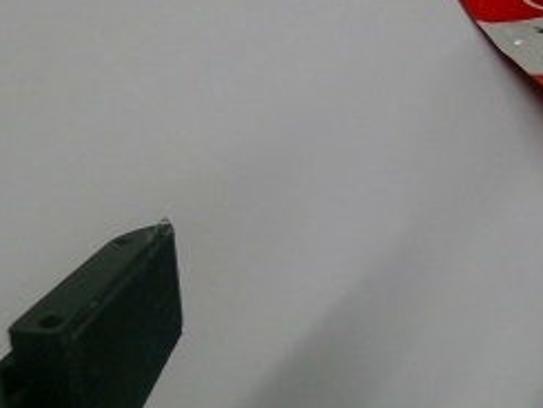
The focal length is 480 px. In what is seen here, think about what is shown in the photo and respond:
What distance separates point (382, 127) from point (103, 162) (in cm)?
11.8

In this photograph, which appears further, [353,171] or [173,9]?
[173,9]

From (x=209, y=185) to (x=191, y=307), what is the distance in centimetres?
5.2

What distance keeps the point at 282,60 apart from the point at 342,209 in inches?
3.74

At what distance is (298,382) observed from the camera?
0.145m

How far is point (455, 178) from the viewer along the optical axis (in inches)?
7.39

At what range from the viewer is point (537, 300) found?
15.3 cm

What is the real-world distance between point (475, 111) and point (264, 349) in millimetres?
141

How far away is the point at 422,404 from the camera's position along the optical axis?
0.137 metres

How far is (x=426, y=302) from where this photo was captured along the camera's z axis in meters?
0.156

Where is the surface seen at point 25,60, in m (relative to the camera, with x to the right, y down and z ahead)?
(-0.119, -0.070, 0.252)

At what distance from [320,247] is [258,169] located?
4.5 cm

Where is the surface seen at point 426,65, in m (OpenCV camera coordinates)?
(0.076, -0.068, 0.232)

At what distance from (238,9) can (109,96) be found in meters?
0.088

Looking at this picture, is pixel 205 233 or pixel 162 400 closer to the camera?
pixel 162 400

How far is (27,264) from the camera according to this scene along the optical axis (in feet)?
0.588

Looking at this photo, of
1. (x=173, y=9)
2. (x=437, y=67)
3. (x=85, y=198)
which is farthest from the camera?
(x=173, y=9)

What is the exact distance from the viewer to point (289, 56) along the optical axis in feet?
0.794

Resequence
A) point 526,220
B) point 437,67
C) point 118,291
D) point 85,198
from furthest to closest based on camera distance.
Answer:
point 437,67 > point 85,198 > point 526,220 > point 118,291

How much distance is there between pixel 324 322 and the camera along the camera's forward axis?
15.6 centimetres

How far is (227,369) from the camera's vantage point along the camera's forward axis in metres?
0.149

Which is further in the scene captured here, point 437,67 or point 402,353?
point 437,67

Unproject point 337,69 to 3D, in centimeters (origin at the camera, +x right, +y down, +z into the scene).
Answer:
(3.3, -6.5, 23.3)
